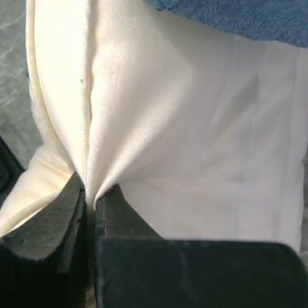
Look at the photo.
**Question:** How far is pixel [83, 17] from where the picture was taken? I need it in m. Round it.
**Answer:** 0.12

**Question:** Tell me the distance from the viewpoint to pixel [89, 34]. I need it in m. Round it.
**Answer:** 0.12

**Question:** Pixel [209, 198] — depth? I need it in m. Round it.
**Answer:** 0.21

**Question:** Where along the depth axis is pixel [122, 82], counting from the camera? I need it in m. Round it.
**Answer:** 0.12

